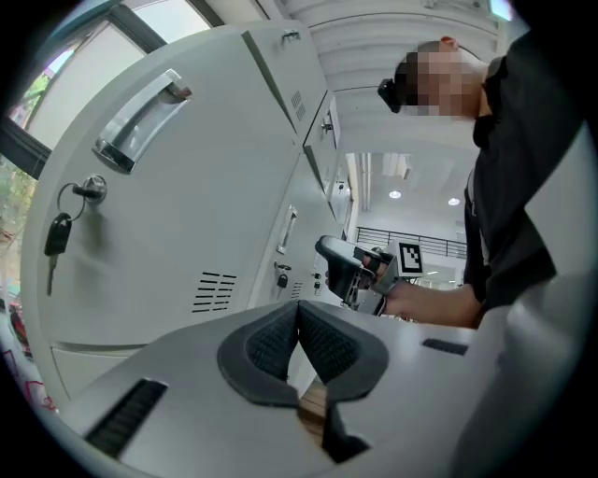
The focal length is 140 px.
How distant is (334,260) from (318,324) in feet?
0.559

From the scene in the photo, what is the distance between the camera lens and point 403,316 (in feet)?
0.616

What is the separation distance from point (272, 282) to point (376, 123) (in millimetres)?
2035

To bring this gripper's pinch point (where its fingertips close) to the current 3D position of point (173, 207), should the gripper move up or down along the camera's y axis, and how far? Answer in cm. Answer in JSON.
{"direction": "up", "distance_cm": 8.3}

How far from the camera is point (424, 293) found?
176 mm

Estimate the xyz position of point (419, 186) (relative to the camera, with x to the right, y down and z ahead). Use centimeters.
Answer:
(451.9, -186.8, 415.1)

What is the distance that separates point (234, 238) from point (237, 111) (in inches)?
7.49

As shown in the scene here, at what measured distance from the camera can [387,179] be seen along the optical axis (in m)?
4.575

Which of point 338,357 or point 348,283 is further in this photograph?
point 348,283

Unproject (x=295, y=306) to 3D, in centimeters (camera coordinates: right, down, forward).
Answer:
(-0.2, 5.4, 10.1)

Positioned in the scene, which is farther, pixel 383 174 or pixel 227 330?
pixel 383 174

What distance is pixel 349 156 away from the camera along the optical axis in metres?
3.928

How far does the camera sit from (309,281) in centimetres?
52.8

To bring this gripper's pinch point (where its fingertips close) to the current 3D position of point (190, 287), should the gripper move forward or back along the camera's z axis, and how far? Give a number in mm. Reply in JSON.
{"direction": "forward", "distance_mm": 34}

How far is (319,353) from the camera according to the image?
7.9 cm

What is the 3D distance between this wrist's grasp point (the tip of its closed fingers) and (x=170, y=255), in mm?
148

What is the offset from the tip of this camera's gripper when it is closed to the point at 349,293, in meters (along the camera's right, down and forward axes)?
(0.091, 0.057, 0.140)

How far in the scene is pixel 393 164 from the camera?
3.916 m

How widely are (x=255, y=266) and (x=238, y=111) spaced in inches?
10.25

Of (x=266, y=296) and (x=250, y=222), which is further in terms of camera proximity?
(x=266, y=296)

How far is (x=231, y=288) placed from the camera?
0.211 meters

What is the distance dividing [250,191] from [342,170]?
2.258ft

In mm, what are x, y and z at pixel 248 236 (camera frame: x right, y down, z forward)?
(-85, 1, 232)

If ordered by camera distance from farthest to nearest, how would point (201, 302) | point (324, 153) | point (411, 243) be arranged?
point (324, 153), point (411, 243), point (201, 302)

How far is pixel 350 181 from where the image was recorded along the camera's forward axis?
16.238ft

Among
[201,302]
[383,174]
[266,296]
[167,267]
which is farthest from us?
[383,174]

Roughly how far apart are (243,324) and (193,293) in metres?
0.130
